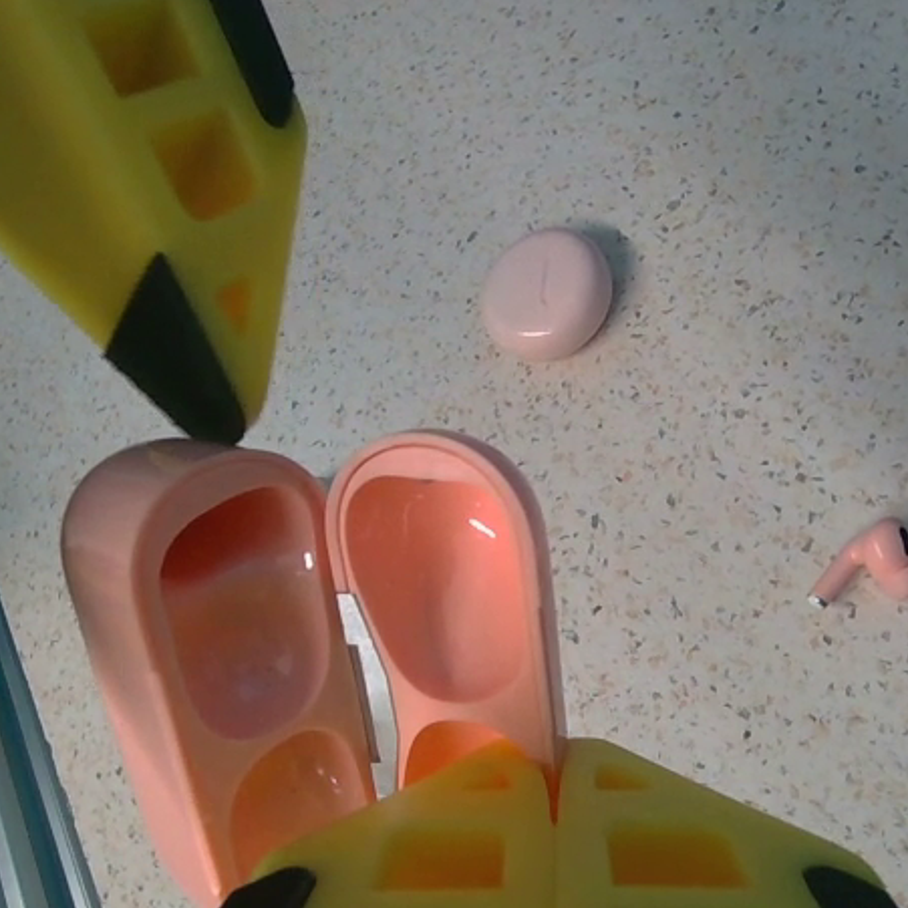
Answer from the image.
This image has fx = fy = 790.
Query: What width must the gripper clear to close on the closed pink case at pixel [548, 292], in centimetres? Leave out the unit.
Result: 5.0
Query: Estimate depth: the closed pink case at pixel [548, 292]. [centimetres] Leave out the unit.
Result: 27.4
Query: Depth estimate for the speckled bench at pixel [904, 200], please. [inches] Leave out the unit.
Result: 9.7
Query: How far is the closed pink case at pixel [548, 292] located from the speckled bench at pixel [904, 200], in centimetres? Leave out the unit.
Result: 11.7
